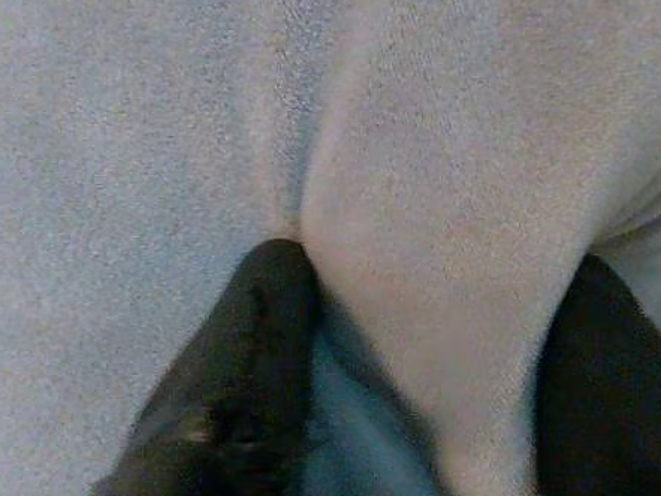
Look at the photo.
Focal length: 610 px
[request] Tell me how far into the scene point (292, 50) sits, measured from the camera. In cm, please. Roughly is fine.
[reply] 9 cm.
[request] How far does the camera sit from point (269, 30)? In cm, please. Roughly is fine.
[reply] 9 cm.
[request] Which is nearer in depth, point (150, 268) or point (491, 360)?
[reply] Point (491, 360).
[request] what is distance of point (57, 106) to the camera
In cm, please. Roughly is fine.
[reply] 11 cm.
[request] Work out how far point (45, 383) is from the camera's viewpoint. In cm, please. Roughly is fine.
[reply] 11 cm.
